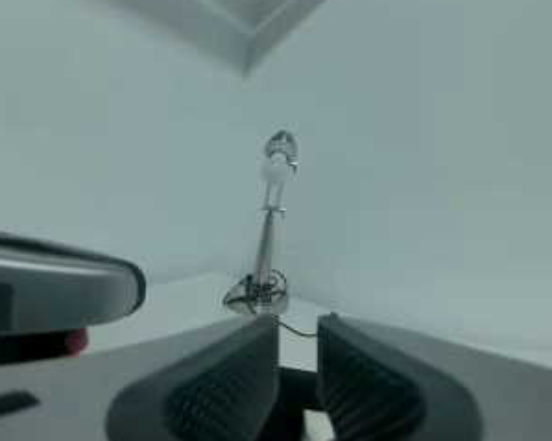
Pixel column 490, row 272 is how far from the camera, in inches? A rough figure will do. 20
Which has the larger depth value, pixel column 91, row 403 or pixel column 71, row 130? pixel column 71, row 130
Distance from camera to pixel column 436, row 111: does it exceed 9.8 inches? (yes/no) yes
